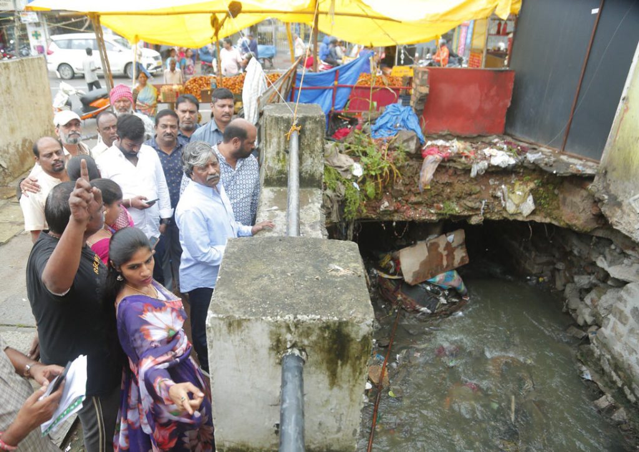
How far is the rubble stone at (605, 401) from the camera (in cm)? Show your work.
Opposite edges: (596, 406), (612, 398)
True size ≈ 22.4 cm
Apparent size = √((612 − 596)² + (406 − 398)²) = 18 px
Focal length ≈ 420 px
Depth = focal length × true size ÷ apparent size = 420 × 22.4 ÷ 18 = 522.7 cm
